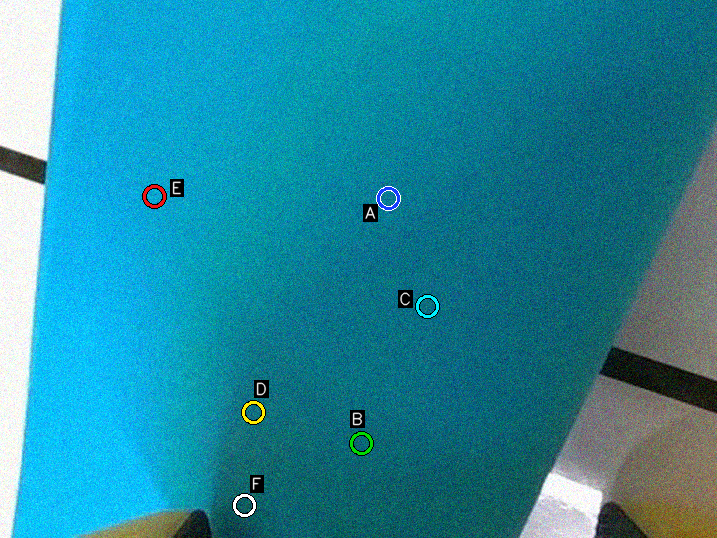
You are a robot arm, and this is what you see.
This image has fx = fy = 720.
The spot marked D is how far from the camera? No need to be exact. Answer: 0.11 m
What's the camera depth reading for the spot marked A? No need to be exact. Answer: 0.09 m
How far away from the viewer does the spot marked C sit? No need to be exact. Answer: 0.09 m
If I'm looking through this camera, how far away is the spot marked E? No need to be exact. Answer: 0.10 m
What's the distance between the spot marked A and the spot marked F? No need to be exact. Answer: 0.05 m
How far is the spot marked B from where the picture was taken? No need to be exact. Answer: 0.10 m
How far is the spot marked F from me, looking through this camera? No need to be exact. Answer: 0.11 m
